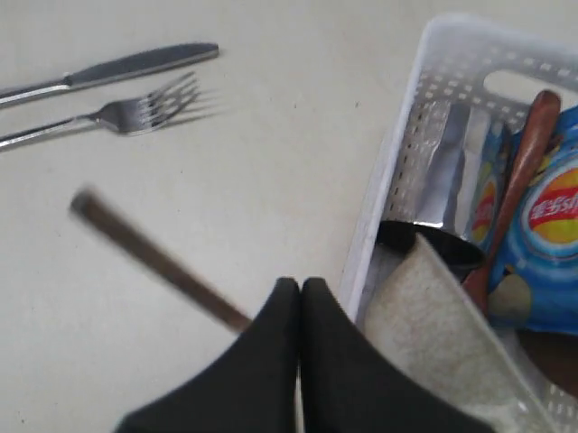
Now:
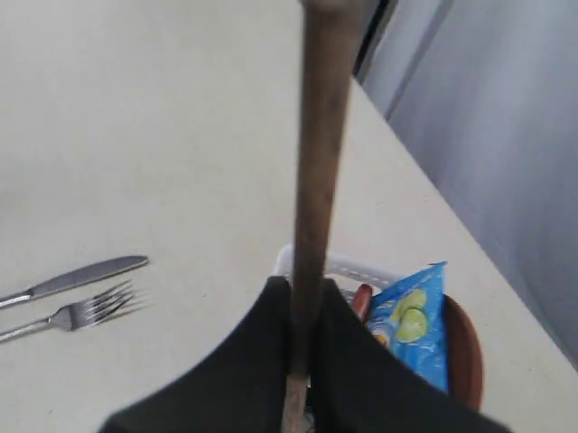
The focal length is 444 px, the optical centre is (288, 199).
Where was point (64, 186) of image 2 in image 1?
out of view
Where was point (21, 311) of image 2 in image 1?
[58, 104]
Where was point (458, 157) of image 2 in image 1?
out of view
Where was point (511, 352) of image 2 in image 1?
out of view
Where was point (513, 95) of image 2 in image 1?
out of view
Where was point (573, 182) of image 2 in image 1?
out of view
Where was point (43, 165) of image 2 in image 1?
out of view
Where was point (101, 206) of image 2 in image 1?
out of view
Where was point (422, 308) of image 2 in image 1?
out of view
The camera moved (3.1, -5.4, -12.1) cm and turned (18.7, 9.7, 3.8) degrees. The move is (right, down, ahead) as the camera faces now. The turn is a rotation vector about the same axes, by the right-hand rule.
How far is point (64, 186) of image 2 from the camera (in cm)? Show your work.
In image 1: out of view, so can't triangulate
Estimated depth ≈ 46.8 cm
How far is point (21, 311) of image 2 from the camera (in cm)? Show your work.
In image 1: (58, 104)
Lens distortion: small
Without the rotation = (58, 104) rotated by (-18.7, -9.7, -3.8) degrees = (-46, 268)
Shift in x = -46 - 21 = -67 px
Pixels from centre = -46 - 288 = -334 px
Depth = (focal length × move right - pixels from centre × move ahead) / shift = (444 × 3.1 - (-334) × (-12.1)) / (-67) = (1376.4 - 4041.4) / (-67) = -2665 / (-67) = 39.8 cm
